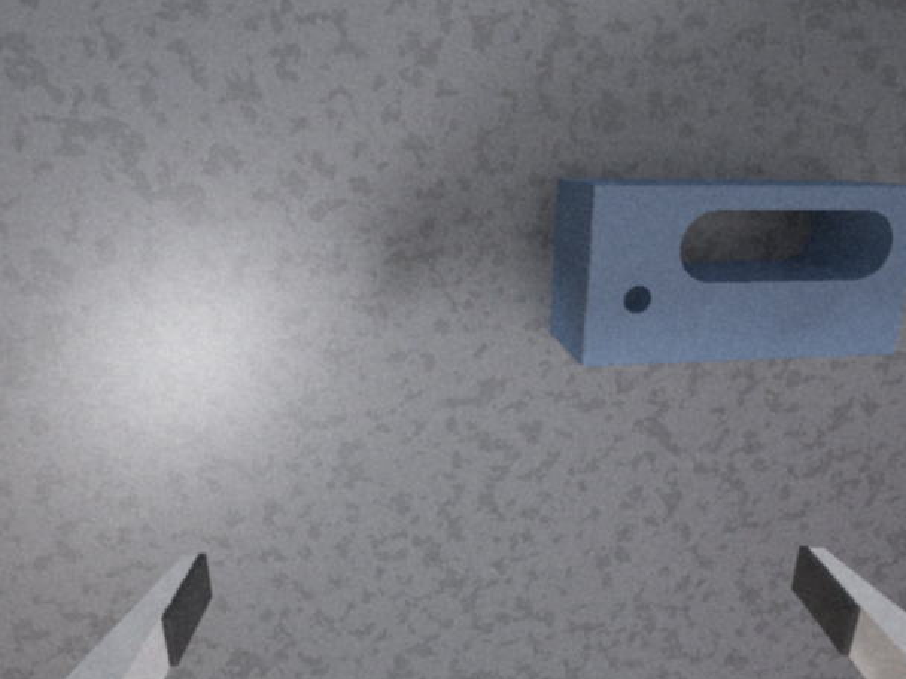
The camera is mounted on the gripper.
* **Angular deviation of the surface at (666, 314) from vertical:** 90°
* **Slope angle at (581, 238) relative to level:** 90°
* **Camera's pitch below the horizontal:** 70°
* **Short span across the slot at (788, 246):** 20 mm
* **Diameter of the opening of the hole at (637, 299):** 8 mm
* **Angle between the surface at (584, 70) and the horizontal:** 0°
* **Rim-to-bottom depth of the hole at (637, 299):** 8 mm
